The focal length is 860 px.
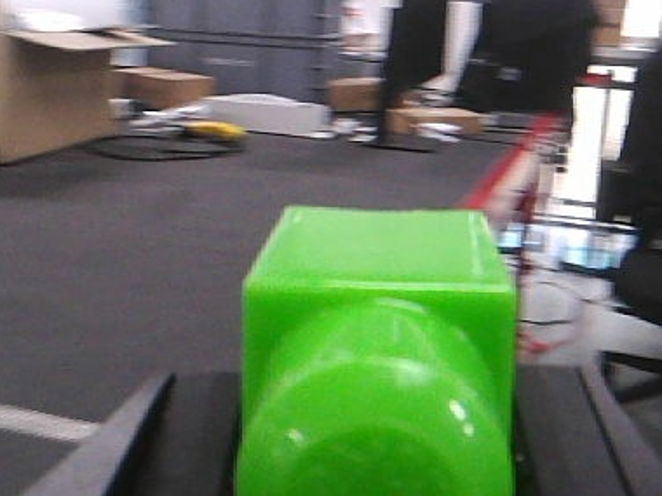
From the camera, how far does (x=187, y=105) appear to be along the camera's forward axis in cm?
221.9

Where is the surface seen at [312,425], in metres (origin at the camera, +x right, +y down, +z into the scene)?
(-0.002, 0.018, 0.088)

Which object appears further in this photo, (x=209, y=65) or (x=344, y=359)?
(x=209, y=65)

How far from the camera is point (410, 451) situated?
8.7cm

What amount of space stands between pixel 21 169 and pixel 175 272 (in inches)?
27.26

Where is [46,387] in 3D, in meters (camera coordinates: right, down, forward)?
(-0.266, 0.129, 0.828)

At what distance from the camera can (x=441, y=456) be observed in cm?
8.8

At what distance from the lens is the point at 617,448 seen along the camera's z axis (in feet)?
0.325

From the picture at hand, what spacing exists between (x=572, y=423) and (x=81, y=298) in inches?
38.83

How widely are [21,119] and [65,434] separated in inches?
41.24

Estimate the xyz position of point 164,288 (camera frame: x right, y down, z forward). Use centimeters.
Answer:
(-20.4, 4.8, 106.6)

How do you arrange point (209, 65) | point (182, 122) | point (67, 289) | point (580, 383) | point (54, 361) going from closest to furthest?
point (580, 383), point (54, 361), point (67, 289), point (182, 122), point (209, 65)

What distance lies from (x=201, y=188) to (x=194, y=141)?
405mm

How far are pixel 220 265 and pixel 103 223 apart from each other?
293mm

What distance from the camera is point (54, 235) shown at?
1271mm

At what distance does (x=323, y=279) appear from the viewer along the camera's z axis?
10.3cm

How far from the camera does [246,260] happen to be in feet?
3.849

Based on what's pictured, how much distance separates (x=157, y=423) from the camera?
0.356 ft

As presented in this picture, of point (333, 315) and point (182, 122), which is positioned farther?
point (182, 122)

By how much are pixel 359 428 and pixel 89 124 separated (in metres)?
1.843

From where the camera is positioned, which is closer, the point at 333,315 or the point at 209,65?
the point at 333,315

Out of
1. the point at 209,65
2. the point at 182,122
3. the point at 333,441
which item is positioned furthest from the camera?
the point at 209,65

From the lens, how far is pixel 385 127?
2040 mm
